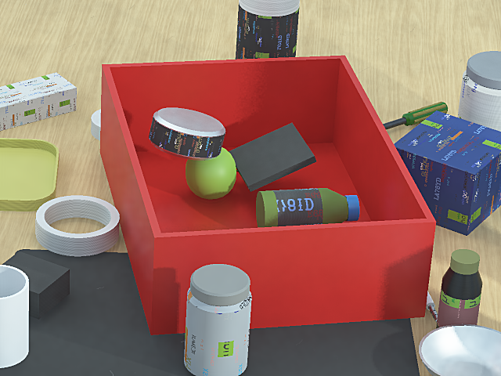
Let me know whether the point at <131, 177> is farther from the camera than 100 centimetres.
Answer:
yes
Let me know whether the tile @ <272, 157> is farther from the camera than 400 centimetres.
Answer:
no
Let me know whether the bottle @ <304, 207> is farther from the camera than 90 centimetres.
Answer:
yes
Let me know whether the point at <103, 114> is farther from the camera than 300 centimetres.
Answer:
no
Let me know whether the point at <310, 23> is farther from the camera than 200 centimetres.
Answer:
yes
